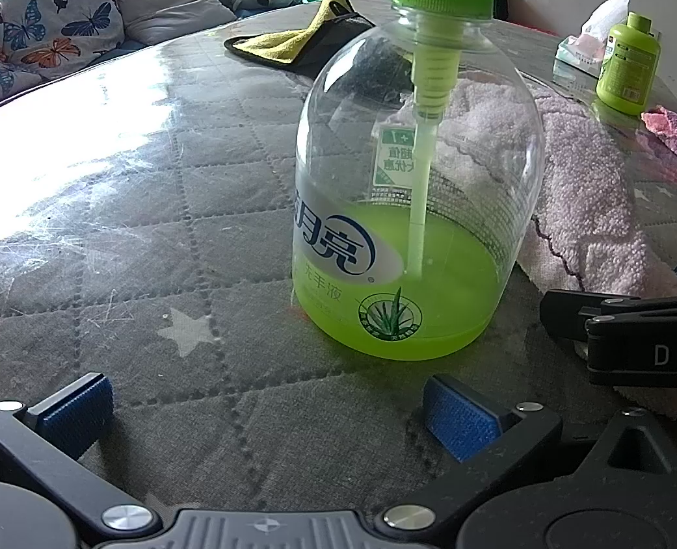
<question>What's the range from the camera to pixel (110, 157)?</question>
<answer>27.2 cm</answer>
<question>So how far away from us is pixel (412, 71) in this picture?</question>
<answer>12.2 cm</answer>
<question>Give me the difference in range between pixel (216, 104) and pixel (194, 151), the first being farther.</question>
<answer>6.2 cm</answer>
<question>Which object has the greater depth, pixel (610, 364) or pixel (4, 210)?</question>
<answer>pixel (4, 210)</answer>
